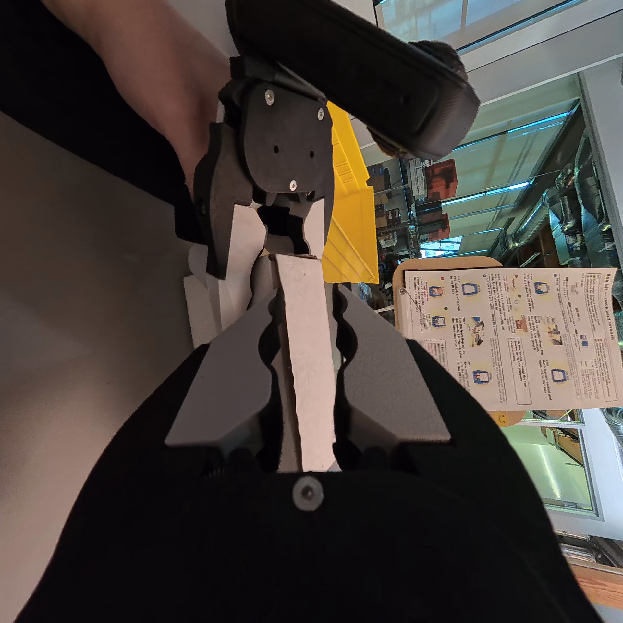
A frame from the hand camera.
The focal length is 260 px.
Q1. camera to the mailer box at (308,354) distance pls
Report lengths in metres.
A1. 0.172

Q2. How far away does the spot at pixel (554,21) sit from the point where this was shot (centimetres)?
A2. 229.7

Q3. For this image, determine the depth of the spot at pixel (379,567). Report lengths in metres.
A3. 0.041

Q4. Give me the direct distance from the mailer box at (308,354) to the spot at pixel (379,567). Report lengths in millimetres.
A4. 132

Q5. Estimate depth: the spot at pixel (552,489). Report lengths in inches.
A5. 128.5

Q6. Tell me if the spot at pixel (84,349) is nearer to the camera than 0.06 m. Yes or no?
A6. no

